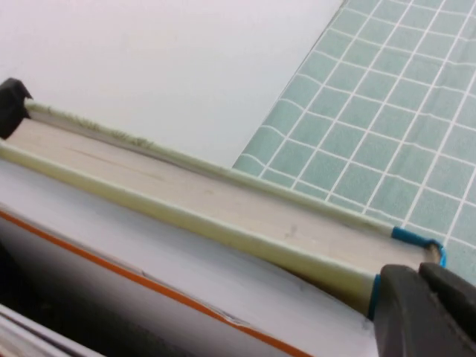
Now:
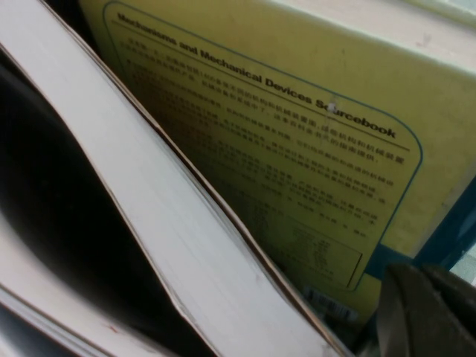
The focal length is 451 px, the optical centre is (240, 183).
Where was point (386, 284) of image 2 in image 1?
on the gripper
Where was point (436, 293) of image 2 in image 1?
on the gripper
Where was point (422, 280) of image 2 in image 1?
on the gripper
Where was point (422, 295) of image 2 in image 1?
on the gripper
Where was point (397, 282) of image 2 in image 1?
on the gripper
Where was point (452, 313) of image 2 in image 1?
on the gripper
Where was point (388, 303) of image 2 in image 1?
on the gripper
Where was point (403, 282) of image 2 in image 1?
on the gripper
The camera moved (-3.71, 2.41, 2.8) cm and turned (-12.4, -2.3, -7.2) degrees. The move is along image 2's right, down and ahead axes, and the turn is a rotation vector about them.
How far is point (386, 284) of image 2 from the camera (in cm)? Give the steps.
In image 1: it moves with the camera, so can't triangulate
Estimated depth ≈ 11.2 cm
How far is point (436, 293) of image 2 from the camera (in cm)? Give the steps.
In image 1: it moves with the camera, so can't triangulate
Estimated depth ≈ 9.5 cm
